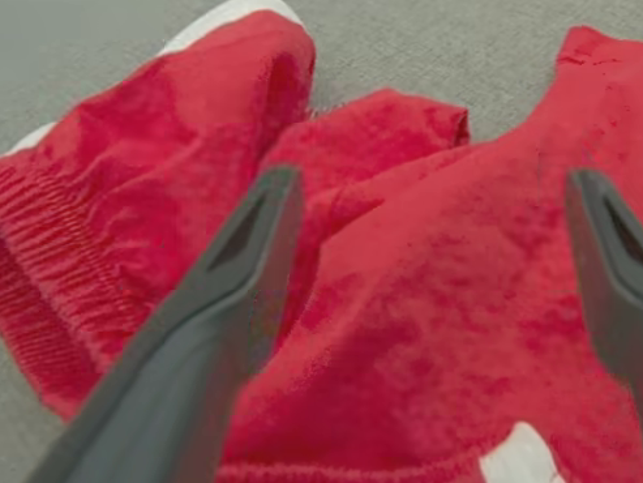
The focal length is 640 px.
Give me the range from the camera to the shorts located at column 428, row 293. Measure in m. 0.156 m
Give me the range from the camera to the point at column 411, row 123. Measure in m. 0.198 m
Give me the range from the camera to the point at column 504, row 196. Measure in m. 0.163 m
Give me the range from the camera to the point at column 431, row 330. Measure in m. 0.155 m
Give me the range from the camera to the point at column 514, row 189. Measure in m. 0.164 m
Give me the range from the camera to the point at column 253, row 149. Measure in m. 0.182 m
